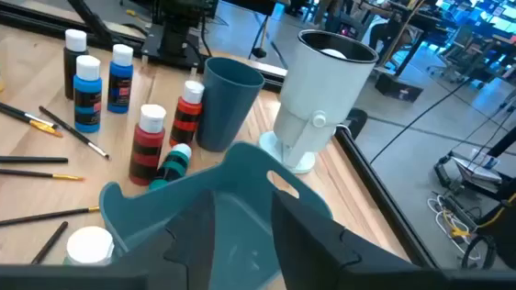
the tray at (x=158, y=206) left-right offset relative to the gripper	8 centimeters to the left.
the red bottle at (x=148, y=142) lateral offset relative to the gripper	9 centimeters to the left.
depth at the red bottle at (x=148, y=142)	33 centimeters.
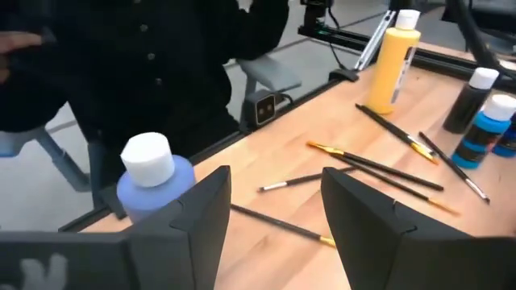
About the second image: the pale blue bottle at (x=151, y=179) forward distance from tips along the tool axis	4 centimeters.
